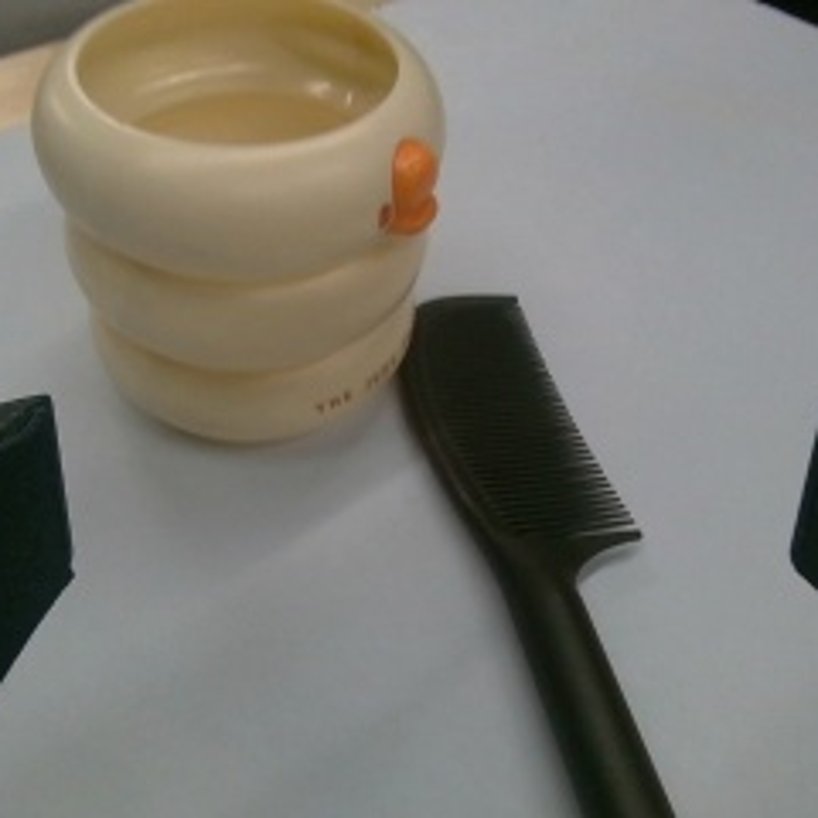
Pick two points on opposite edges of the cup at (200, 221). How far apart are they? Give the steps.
Physical span ~ 8.9 cm
Edge pixels: (66, 221), (434, 221)
Apparent span = 434 - 66 = 368 px
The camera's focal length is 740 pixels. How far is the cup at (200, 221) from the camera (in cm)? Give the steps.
Distance = focal length * physical span / apparent span = 740 * 8.9 / 368 = 17.9 cm
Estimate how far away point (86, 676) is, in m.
0.185
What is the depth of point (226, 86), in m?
0.215
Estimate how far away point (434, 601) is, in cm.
20.2
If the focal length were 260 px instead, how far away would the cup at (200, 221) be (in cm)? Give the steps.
Distance = focal length * physical span / apparent span = 260 * 8.9 / 368 = 6.3 cm
